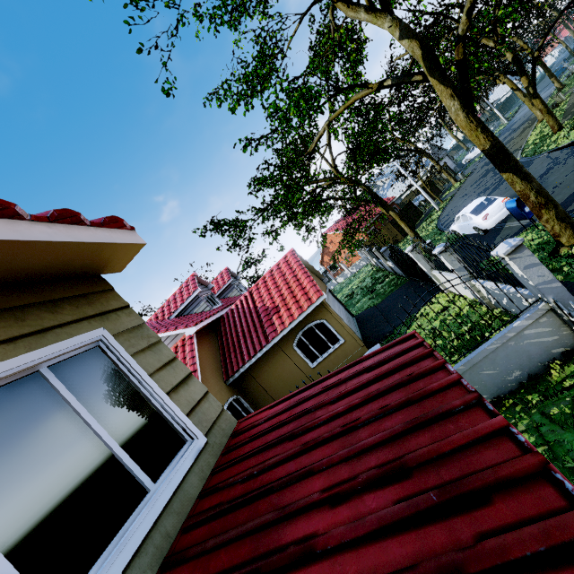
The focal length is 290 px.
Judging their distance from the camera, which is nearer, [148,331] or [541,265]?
[148,331]

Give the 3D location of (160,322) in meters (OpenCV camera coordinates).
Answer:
(-7.66, 2.14, 17.33)

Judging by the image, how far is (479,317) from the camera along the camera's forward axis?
8.66 metres

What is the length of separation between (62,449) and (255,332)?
12164 mm

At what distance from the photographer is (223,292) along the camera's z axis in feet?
78.3

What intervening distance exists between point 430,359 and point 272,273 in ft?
45.5

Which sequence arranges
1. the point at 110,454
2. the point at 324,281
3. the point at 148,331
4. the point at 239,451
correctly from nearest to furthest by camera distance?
1. the point at 110,454
2. the point at 239,451
3. the point at 148,331
4. the point at 324,281

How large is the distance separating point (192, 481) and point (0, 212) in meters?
2.49

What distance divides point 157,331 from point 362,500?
14622 millimetres

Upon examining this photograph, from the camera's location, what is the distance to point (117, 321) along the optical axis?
2812 millimetres

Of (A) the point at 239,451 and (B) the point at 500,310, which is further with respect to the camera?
(B) the point at 500,310

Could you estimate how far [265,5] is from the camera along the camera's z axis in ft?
37.1

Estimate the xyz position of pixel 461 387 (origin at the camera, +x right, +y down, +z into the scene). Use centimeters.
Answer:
(102, 59, 168)

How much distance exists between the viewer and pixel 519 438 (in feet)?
3.87

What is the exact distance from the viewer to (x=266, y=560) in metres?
1.32

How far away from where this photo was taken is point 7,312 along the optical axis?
2078 millimetres

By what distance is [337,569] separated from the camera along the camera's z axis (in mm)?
1123

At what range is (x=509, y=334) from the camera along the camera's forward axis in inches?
222

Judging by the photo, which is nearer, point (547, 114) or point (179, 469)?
point (179, 469)

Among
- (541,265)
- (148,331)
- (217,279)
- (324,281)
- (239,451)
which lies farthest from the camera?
(217,279)

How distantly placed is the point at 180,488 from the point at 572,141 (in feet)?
77.9

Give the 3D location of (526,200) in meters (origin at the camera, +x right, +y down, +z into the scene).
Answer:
(6.92, -2.49, 8.27)

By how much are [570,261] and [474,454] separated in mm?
9441
